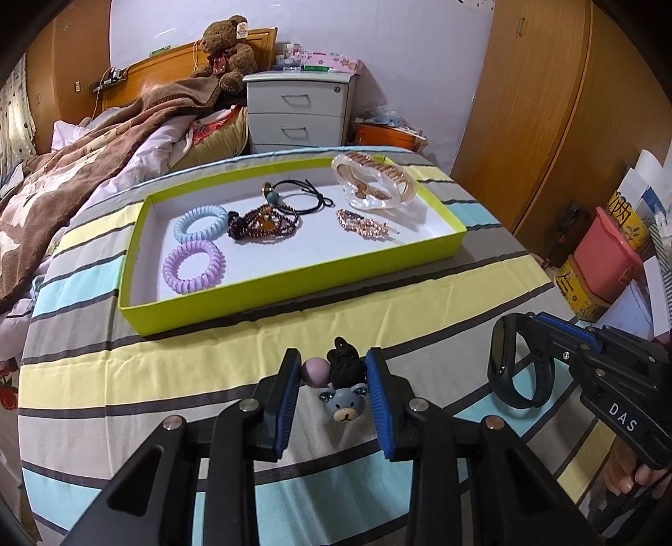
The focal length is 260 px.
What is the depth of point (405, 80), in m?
0.951
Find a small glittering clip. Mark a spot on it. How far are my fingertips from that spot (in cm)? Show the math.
Where the fingertips would meet: at (331, 356), depth ≈ 13.1 cm
Small glittering clip: at (363, 222), depth ≈ 23.3 cm
Forward = object depth − fingertip depth = 23.3 − 13.1 = 10.2 cm
Right of the fingertips ≈ 2.9 cm
Down from the fingertips ≈ -9.7 cm
Distance = √(forward² + right² + down²) = √(10.2² + 2.9² + (-9.7)²) = 14.4 cm
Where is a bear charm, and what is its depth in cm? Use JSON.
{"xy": [341, 388], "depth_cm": 11.3}
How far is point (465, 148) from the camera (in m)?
1.057
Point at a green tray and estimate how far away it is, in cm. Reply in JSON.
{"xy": [293, 289], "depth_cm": 17.1}
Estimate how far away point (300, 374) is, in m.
0.113
